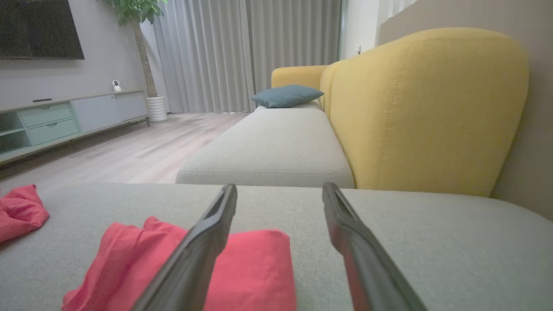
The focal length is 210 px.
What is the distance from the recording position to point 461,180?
48.7 cm

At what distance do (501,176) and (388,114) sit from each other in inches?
12.42

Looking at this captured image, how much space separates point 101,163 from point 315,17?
10.808 feet

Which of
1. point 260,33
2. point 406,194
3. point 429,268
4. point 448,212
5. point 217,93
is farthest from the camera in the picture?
point 217,93

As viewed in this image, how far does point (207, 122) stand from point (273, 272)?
318.1 centimetres

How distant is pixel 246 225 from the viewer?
31.8 cm

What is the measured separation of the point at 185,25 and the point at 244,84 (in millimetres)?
1290

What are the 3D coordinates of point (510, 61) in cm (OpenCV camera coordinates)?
(45.5, -21.8, 38.7)

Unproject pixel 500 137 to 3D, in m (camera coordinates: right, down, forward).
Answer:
(0.481, -0.076, 0.437)

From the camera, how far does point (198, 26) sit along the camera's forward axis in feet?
10.938

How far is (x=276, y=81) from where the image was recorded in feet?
9.044

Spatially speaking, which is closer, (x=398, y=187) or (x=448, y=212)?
(x=448, y=212)

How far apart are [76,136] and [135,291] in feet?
8.422

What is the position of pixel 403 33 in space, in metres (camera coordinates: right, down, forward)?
(0.660, -0.726, 1.079)

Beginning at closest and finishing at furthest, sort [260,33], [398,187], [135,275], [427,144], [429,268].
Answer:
1. [135,275]
2. [429,268]
3. [427,144]
4. [398,187]
5. [260,33]

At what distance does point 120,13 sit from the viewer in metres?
2.698

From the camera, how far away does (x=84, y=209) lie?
389mm

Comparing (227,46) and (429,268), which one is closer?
(429,268)

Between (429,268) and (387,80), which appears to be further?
(387,80)

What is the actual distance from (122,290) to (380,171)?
0.533m

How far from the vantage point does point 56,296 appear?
222 millimetres

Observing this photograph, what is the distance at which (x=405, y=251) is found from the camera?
262mm

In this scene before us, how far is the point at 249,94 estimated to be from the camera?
3636 mm
